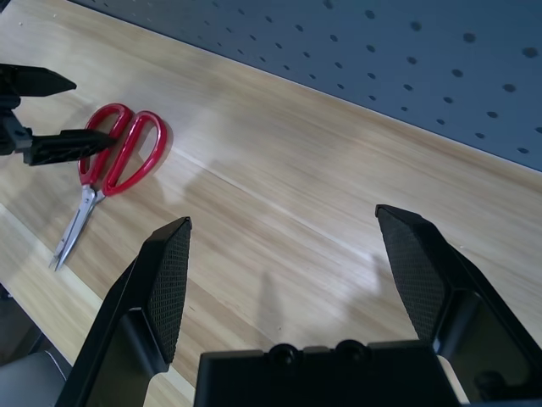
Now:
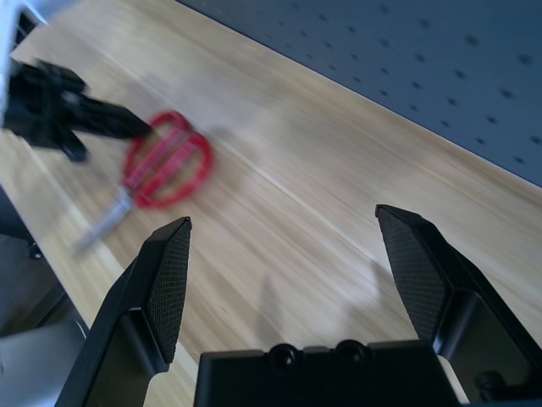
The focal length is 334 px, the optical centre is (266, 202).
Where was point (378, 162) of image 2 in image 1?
[319, 144]
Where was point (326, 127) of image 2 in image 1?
[267, 118]
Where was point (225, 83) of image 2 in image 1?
[166, 89]
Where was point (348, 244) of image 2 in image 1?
[302, 226]
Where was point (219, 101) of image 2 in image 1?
[162, 107]
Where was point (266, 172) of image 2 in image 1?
[216, 170]
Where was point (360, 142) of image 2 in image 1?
[301, 128]
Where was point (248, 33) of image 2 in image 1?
[181, 37]
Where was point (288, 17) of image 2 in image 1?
[212, 16]
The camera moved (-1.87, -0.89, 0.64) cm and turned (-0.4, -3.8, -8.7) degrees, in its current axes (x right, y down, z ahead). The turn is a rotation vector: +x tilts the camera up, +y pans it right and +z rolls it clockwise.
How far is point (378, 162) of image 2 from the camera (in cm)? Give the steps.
Match in image 1: (319, 144)
Lens distortion: small
Corrected for the turn = (319, 144) rotated by (0.4, 3.8, 8.7) degrees = (350, 151)
Parallax in x = 350 − 378 = -28 px
Pixels from centre = 350 − 266 = 84 px
Depth = (focal length × move right − pixels from centre × move ahead) / parallax = (334 × (-1.87) − 84 × 0.64) / (-28) = (-624.58 − 53.76) / (-28) = -678.34 / (-28) = 24.2 cm
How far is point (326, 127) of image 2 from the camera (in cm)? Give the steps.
Match in image 1: (267, 118)
Lens distortion: small
Corrected for the turn = (267, 118) rotated by (0.4, 3.8, 8.7) degrees = (302, 118)
Parallax in x = 302 − 326 = -24 px
Pixels from centre = 302 − 266 = 36 px
Depth = (focal length × move right − pixels from centre × move ahead) / parallax = (334 × (-1.87) − 36 × 0.64) / (-24) = (-624.58 − 23.04) / (-24) = -647.62 / (-24) = 27.0 cm
